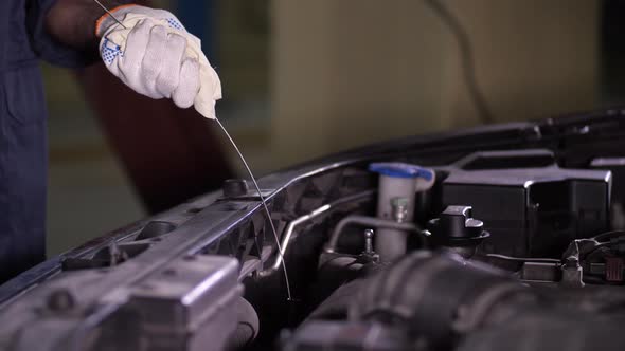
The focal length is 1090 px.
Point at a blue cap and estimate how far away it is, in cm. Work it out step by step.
Pixel: (400, 170)
Edges: (369, 166), (433, 174)
Span in pixels = √((433 − 369)² + (174 − 166)²) = 64 px
Real span ≈ 8.3 cm
Distance = focal length × real span / span in pixels = 1090 × 8.3 / 64 = 141.4 cm
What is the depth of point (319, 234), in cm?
135.5
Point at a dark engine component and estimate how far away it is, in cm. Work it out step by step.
Pixel: (530, 201)
Edges: (443, 184), (608, 216)
Span in pixels = √((608 − 443)² + (216 − 184)²) = 168 px
Real span ≈ 20.6 cm
Distance = focal length × real span / span in pixels = 1090 × 20.6 / 168 = 133.7 cm
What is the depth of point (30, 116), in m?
1.549
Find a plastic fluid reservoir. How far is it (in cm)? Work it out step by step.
Pixel: (397, 202)
Edges: (386, 260), (405, 163)
Span in pixels = √((405 − 386)² + (260 − 163)²) = 99 px
Real span ≈ 12.6 cm
Distance = focal length × real span / span in pixels = 1090 × 12.6 / 99 = 138.7 cm
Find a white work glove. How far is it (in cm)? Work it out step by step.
Pixel: (158, 57)
Edges: (102, 17), (217, 99)
Span in pixels = √((217 − 102)² + (99 − 17)²) = 141 px
Real span ≈ 16.3 cm
Distance = focal length × real span / span in pixels = 1090 × 16.3 / 141 = 126.0 cm
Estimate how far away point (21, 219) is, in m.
1.543
